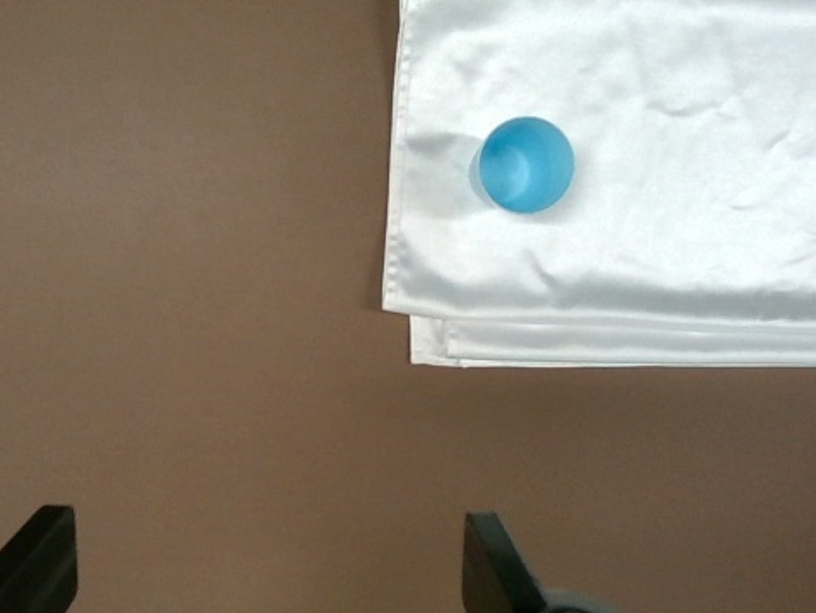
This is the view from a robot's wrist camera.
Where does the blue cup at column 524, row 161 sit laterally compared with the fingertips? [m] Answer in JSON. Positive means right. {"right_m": 0.182}
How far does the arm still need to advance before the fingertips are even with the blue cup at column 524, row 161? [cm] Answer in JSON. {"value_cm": 38.6}
